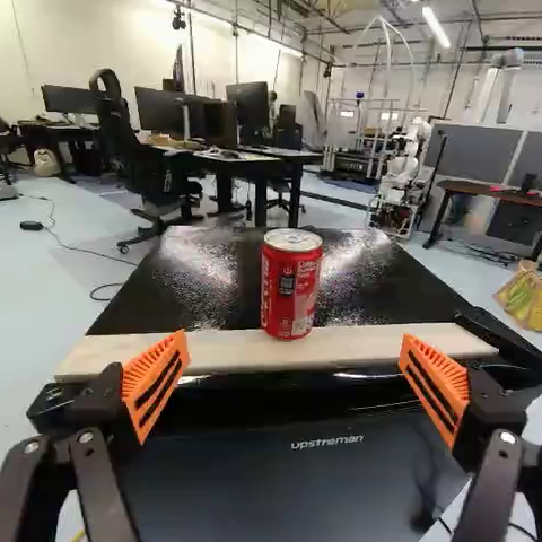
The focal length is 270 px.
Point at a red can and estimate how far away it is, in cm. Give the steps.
Position in the image: (293, 288)
Opposite edges: (290, 339), (292, 228)
Size in pixels = √((292 - 290)² + (339 - 228)²) = 111 px
Real size ≈ 11.3 cm
Depth = focal length · real size / size in pixels = 270 · 11.3 / 111 = 27.5 cm
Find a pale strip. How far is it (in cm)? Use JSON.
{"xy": [374, 341], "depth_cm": 29.6}
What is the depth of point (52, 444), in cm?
10.6
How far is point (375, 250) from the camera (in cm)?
53.5
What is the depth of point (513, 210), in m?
2.747
